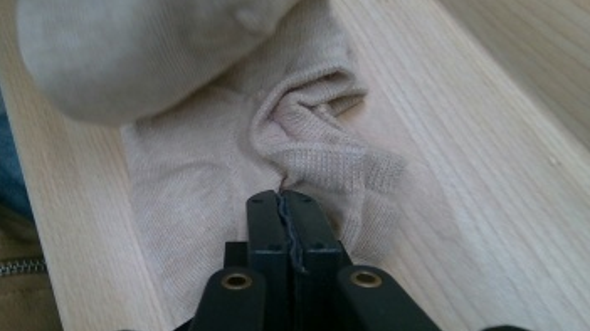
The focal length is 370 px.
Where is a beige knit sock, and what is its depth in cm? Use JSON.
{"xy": [252, 138], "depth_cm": 10.6}
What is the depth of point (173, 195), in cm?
11.4
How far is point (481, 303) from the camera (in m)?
0.102
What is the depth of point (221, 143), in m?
0.113
